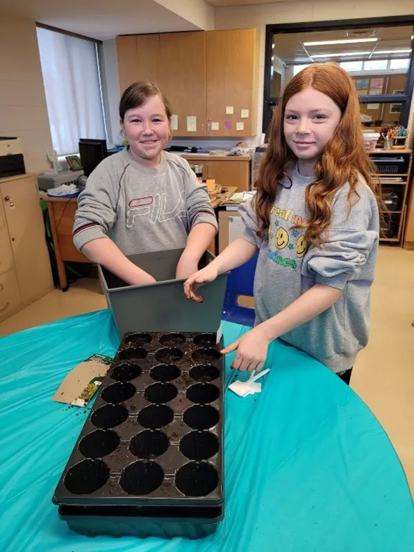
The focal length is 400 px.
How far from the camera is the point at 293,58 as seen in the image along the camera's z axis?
4891 mm

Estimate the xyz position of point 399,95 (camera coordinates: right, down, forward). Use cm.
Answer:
(211, -198, 433)

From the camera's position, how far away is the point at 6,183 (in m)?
2.77

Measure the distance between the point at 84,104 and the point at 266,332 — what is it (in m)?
4.69

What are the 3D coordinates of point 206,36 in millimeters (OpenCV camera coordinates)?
(-4, -2582, 4254)

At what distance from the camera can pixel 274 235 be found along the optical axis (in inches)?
41.9

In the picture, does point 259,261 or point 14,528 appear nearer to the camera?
point 14,528

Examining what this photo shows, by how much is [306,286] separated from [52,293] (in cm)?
282

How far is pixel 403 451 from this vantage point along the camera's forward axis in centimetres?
170

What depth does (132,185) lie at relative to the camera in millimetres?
1360

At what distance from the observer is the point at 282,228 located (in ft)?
3.41

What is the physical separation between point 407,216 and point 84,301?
10.9 ft

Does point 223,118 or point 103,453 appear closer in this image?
point 103,453

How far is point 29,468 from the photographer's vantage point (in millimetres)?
746

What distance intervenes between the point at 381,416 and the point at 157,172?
1.54 m

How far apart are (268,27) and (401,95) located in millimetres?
1671

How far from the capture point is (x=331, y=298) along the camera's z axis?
3.01 ft

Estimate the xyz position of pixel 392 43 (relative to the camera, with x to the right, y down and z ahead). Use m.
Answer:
(2.08, -2.62, 4.44)

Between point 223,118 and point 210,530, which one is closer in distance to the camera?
point 210,530

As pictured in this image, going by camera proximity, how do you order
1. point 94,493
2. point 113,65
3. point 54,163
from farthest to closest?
point 113,65 > point 54,163 > point 94,493

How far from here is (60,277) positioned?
3.38 meters

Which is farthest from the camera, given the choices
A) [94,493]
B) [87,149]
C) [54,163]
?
[54,163]

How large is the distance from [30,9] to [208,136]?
88.6 inches
